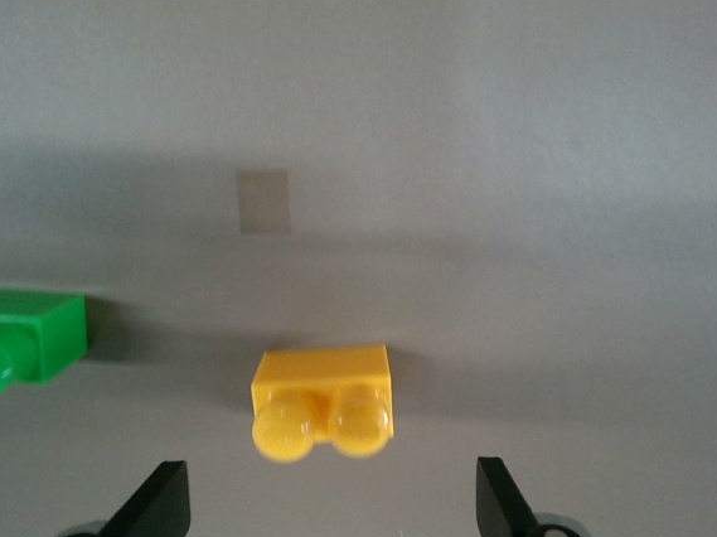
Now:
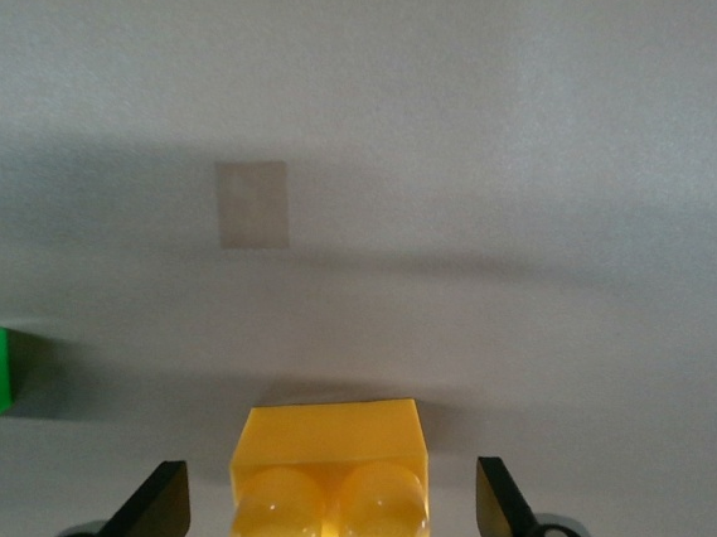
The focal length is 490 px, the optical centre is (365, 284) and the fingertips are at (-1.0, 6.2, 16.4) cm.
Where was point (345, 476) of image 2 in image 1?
[332, 395]
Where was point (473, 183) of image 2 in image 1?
[425, 183]
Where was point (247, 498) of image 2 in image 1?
[264, 407]
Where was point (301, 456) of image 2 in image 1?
[301, 381]
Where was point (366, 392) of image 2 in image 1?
[349, 339]
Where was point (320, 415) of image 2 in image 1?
[315, 355]
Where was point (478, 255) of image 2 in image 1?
[430, 237]
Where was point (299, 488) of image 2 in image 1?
[299, 402]
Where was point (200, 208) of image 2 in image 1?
[225, 205]
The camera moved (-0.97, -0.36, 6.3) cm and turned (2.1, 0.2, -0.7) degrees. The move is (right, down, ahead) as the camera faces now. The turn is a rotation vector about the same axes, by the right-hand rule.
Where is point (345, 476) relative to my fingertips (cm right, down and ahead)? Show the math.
Same point in image 1: (332, 395)
Lens distortion: small
Corrected for the turn = (332, 395) rotated by (-2.1, -0.2, 0.7) degrees = (328, 414)
Disparity in y = 414 - 476 = -62 px
Pixels from centre = 414 - 284 = 130 px
Depth = (focal length · move down - pixels from centre · move ahead) / disparity = (490 · (-0.36) - 130 · 6.3) / (-62) = (-176.4 - 819) / (-62) = -995.4 / (-62) = 16.1 cm
Right of the camera = (x - centre x) · depth / focal length = (345 - 365) · 16.1 / 490 = -0.7 cm
Down from the camera = (y - centre y) · depth / focal length = (476 - 284) · 16.1 / 490 = 6.3 cm
From the fingertips = (right, down, depth) - fingertips = (-0.7, 6.3, 16.1) - (-1.0, 6.2, 16.4) = (0.3, 0.1, -0.3) cm
Between the fingers? yes
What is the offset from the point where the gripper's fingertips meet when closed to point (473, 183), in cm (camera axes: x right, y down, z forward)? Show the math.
Same point in image 1: (425, 183)
Lens distortion: small
Corrected for the turn = (425, 183) rotated by (-2.1, -0.2, 0.7) degrees = (424, 202)
Disparity in x = 424 - 473 = -49 px
Pixels from centre = 424 - 365 = 59 px
Depth = (focal length · move right - pixels from centre · move ahead) / disparity = (490 · (-0.97) - 59 · 6.3) / (-49) = (-475.3 - 371.7) / (-49) = -847 / (-49) = 17.3 cm
Right of the camera = (x - centre x) · depth / focal length = (473 - 365) · 17.3 / 490 = 3.8 cm
Down from the camera = (y - centre y) · depth / focal length = (183 - 284) · 17.3 / 490 = -3.6 cm
From the fingertips = (right, down, depth) - fingertips = (3.8, -3.6, 17.3) - (-1.0, 6.2, 16.4) = (4.8, -9.8, 0.9) cm
Between the fingers? no
